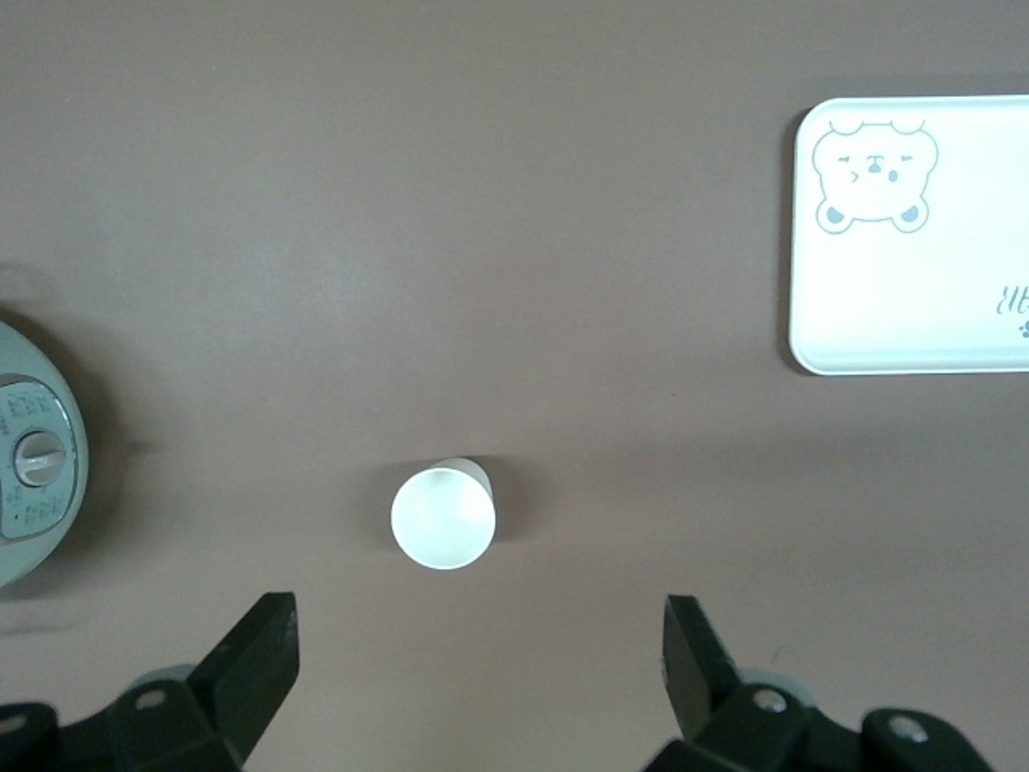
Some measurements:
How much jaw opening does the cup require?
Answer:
roughly 77mm
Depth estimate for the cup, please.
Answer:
Its depth is about 463mm.
